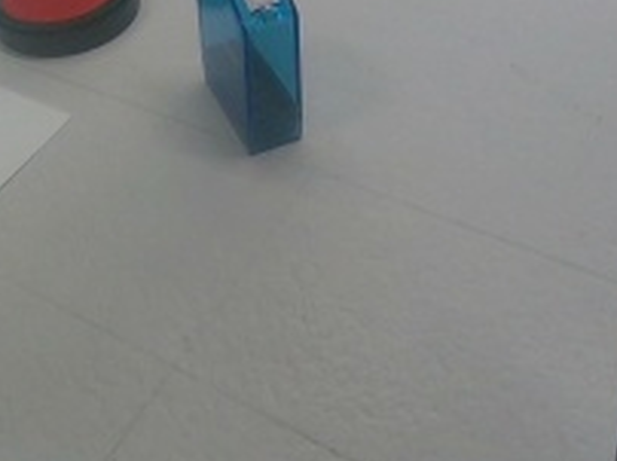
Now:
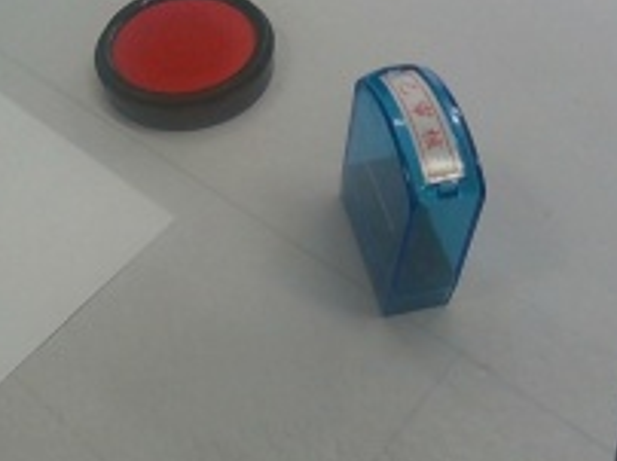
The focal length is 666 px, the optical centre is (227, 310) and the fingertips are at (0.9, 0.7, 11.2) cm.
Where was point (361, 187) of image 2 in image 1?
[219, 62]
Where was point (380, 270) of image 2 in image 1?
[239, 119]
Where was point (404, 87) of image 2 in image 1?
out of view
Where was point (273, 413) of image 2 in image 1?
[170, 236]
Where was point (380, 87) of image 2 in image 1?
out of view
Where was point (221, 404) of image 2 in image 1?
[127, 237]
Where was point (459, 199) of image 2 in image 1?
[279, 21]
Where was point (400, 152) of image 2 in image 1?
[234, 6]
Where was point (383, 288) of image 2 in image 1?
[245, 133]
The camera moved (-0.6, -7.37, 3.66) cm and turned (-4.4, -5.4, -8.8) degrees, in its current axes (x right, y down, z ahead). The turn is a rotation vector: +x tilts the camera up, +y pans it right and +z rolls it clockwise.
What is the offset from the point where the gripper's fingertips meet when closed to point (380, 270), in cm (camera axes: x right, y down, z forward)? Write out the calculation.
In image 1: (239, 119)
Lens distortion: small
With the camera's turn undone = (239, 119) rotated by (4.4, 5.4, 8.8) degrees = (337, 70)
Shift in y = 70 - 270 = -200 px
Pixels from centre = 70 - 310 = -240 px
Depth = (focal length * move down - pixels from centre * move ahead) / shift = (666 * (-7.37) - (-240) * 3.66) / (-200) = (-4908.42 - (-878.4)) / (-200) = -4030.02 / (-200) = 20.2 cm
Right of the camera = (x - centre x) * depth / focal length = (380 - 227) * 20.2 / 666 = 4.6 cm
Down from the camera = (y - centre y) * depth / focal length = (270 - 310) * 20.2 / 666 = -1.2 cm
From the fingertips = (right, down, depth) - fingertips = (4.6, -1.2, 20.2) - (0.9, 0.7, 11.2) = (3.7, -1.9, 9.0) cm
If I closed now, would that point be between the fingertips? no
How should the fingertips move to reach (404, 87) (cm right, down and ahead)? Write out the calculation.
In image 1: out of view, so can't triangulate
Depth ≈ 17.0 cm
Right of the camera = (x - centre x) * depth / focal length = (404 - 227) * 17.0 / 666 = 4.5 cm
Down from the camera = (y - centre y) * depth / focal length = (87 - 310) * 17.0 / 666 = -5.7 cm
From the fingertips = (right, down, depth) - fingertips = (4.5, -5.7, 17.0) - (0.9, 0.7, 11.2) = (3.6, -6.4, 5.8) cm
If I closed now, would that point be between the fingertips? no
